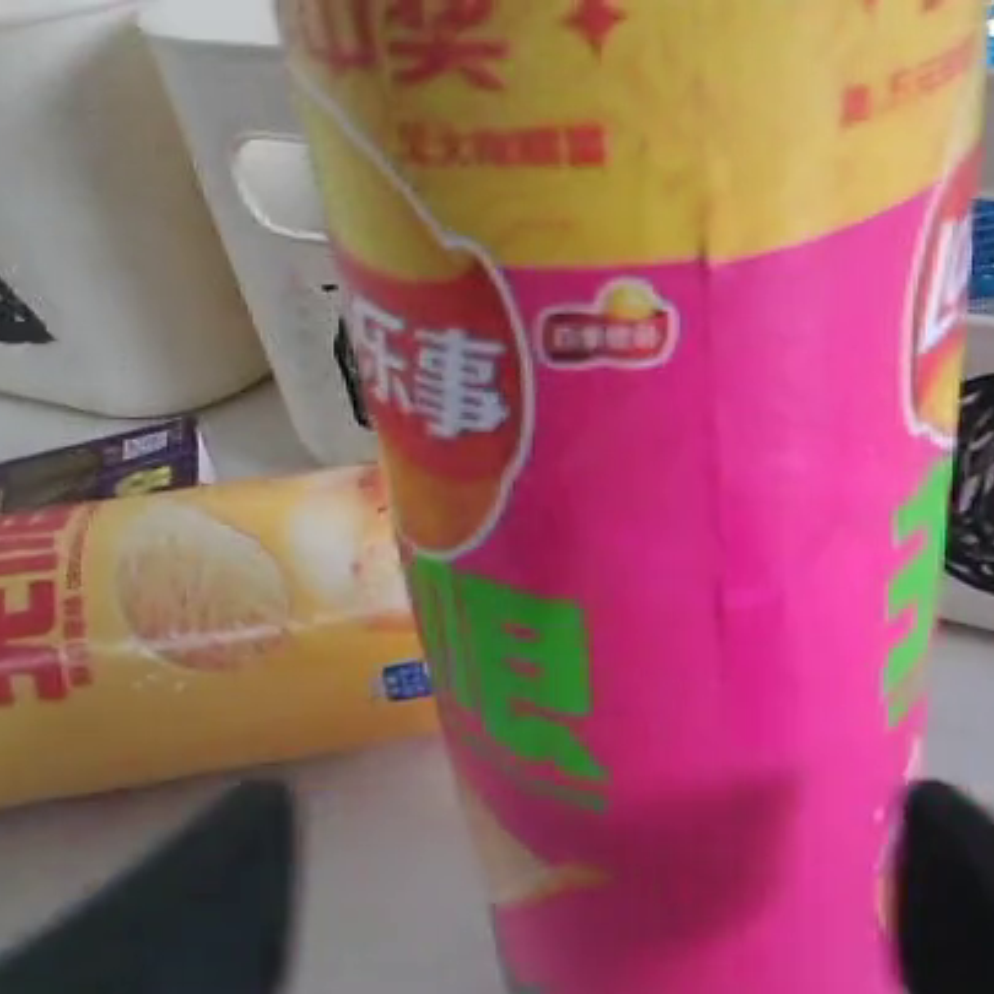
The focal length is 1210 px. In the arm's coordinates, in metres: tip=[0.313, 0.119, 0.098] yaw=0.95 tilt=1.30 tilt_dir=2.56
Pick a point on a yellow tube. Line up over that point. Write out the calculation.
Yellow tube: pixel (101, 649)
Where the gripper would land: below the image
Offset right in the image ≈ -0.116 m
Offset up in the image ≈ 0.120 m
Image right, in the arm's axes = (cos(yaw), sin(yaw)) = (cos(0.95), sin(0.95)) = (0.582, 0.813)
Image up, in the arm's axes = (-sin(yaw), cos(yaw)) = (-0.813, 0.582)
Move = offset right * image right + offset up * image up = -0.116 * (0.582, 0.813) + 0.120 * (-0.813, 0.582) = (-0.165, -0.024) m
New position = tip + move = (0.313, 0.119) + (-0.165, -0.024) = (0.148, 0.095) m
Length of the move = sqrt((-0.165)^2 + (-0.024)^2) = 0.167 m
Lined up already (within 0.02 m)? 0.167 >= 0.02, so no
